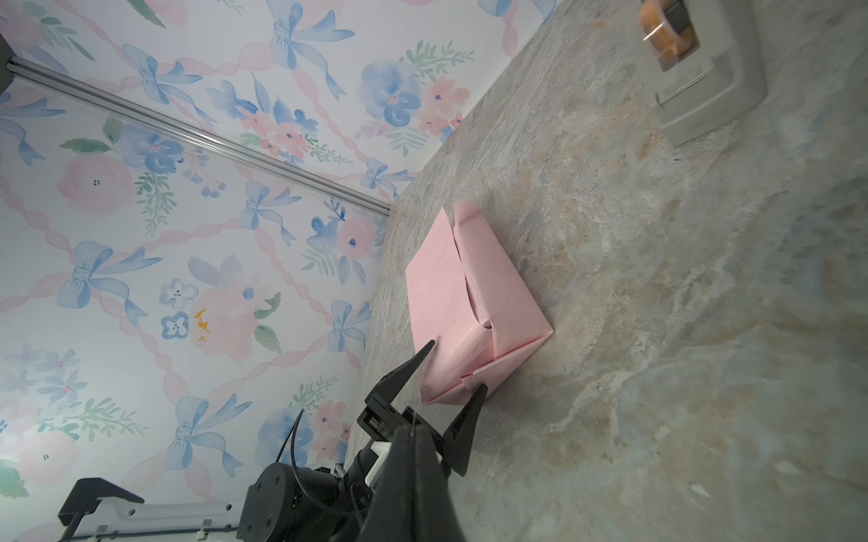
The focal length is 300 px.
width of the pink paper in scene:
0.145 metres
